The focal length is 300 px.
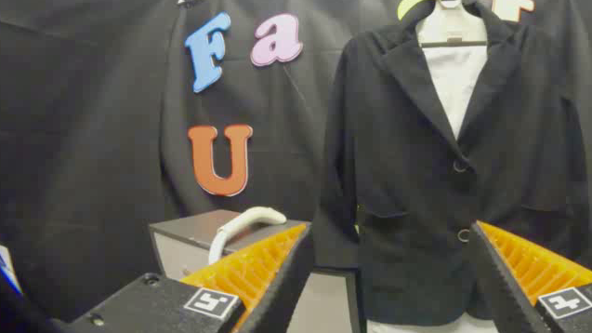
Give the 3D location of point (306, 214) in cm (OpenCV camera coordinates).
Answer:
(2.8, 19.1, 103.9)

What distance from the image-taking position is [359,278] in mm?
483

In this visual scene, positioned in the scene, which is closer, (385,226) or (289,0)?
(385,226)

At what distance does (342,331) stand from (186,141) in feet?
3.253

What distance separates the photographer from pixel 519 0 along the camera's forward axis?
68.3 centimetres

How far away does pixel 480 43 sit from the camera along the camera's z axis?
0.399m

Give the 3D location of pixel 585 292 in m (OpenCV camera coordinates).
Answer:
(0.081, 0.055, 0.053)

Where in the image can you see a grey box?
[202, 243]

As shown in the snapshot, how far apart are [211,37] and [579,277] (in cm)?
133.2

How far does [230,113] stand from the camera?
3.664 ft

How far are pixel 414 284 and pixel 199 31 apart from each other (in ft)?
4.206

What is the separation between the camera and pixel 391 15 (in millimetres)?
859

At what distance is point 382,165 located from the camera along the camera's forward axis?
17.66 inches

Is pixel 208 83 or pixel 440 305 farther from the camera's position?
pixel 208 83

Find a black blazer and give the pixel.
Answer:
[443,163]

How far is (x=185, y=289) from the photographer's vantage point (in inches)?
3.63

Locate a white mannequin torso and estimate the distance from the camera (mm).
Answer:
[454,78], 417 mm

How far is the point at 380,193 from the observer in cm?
44.7

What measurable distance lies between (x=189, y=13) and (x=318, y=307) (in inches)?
54.00

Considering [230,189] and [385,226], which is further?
[230,189]
